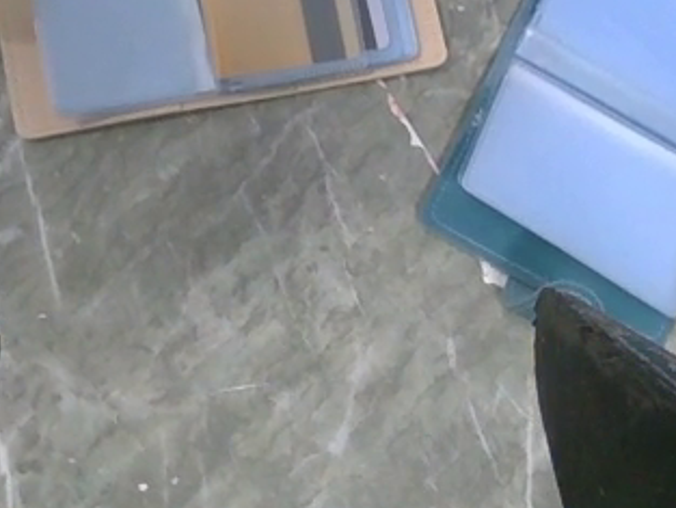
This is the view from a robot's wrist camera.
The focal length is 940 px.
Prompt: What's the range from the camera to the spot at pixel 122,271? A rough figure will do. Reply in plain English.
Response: The estimated depth of the spot at pixel 122,271 from the camera is 13 inches.

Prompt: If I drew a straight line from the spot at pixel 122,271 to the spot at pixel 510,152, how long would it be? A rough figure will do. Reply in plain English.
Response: Measured point to point, the spot at pixel 122,271 and the spot at pixel 510,152 are 6 inches apart.

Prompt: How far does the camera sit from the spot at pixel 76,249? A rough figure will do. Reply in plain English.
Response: The distance from the camera to the spot at pixel 76,249 is 13 inches.

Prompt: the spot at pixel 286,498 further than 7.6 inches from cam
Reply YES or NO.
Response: YES.

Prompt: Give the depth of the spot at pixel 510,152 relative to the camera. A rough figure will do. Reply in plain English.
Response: The spot at pixel 510,152 has a depth from the camera of 13 inches.

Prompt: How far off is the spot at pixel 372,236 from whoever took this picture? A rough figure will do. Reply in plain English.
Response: The estimated depth of the spot at pixel 372,236 from the camera is 14 inches.

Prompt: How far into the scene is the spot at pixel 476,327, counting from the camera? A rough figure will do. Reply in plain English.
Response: Seen from the camera, the spot at pixel 476,327 lies at a depth of 14 inches.

